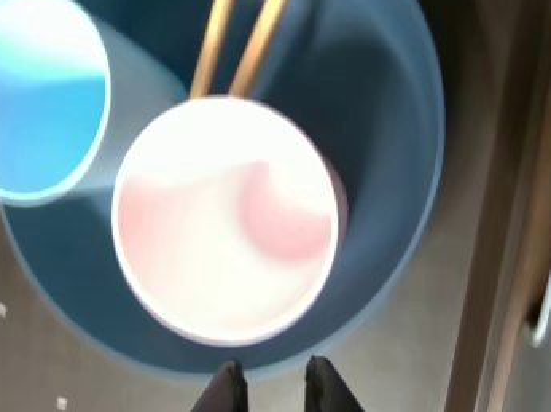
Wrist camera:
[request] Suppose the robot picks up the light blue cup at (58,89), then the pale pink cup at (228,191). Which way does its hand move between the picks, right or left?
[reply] right
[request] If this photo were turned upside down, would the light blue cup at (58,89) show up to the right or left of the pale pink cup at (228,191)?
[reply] right
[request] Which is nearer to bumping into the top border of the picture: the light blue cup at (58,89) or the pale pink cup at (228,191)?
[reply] the light blue cup
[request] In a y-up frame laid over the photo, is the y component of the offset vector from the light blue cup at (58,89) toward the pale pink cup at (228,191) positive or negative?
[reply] negative
